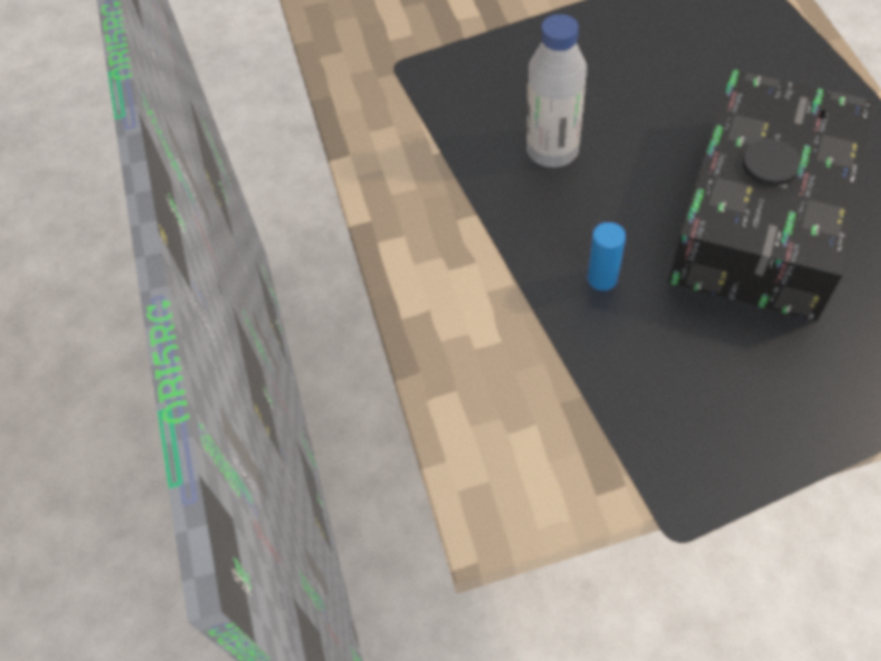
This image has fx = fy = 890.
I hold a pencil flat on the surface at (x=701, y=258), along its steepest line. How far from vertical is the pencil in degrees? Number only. 0
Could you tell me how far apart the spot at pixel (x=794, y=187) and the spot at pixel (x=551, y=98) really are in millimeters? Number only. 222
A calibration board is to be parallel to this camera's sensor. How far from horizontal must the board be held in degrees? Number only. 33
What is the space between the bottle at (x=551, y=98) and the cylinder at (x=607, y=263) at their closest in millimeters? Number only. 124
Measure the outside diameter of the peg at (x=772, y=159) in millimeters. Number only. 47
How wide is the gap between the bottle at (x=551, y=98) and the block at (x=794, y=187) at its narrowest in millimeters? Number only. 118
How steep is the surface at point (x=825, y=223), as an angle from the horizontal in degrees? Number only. 0
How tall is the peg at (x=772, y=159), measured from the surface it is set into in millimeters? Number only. 7
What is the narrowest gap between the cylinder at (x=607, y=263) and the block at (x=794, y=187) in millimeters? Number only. 45
